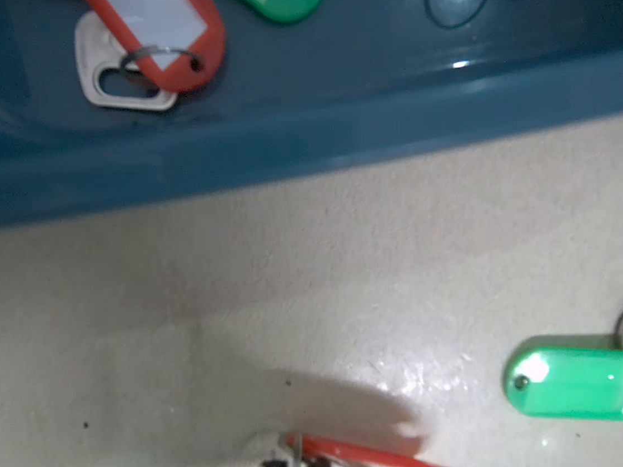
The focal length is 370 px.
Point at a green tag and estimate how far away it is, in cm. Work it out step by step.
Position in the image: (581, 383)
Endpoints: (582, 418), (587, 349)
Size in pixels = √((587 - 582)² + (418 - 349)²) = 69 px
True size ≈ 2.1 cm
Depth = focal length · true size / size in pixels = 370 · 2.1 / 69 = 11.3 cm
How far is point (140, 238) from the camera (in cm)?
9.7
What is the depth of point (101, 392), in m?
0.102
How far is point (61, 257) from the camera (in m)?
0.096
